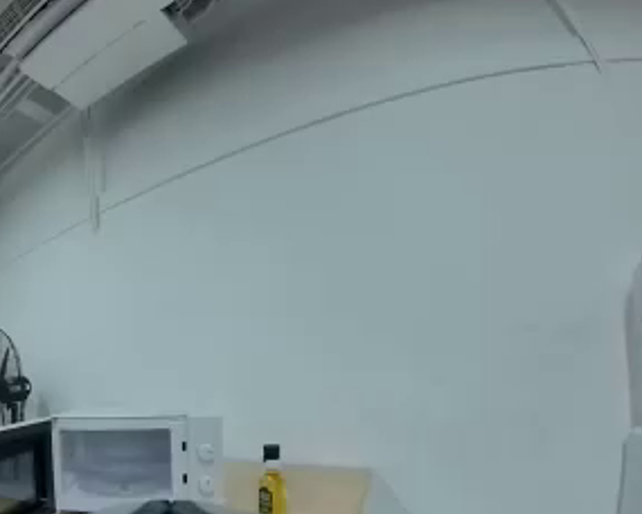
microwave in view: yes
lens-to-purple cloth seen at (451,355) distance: no purple cloth visible
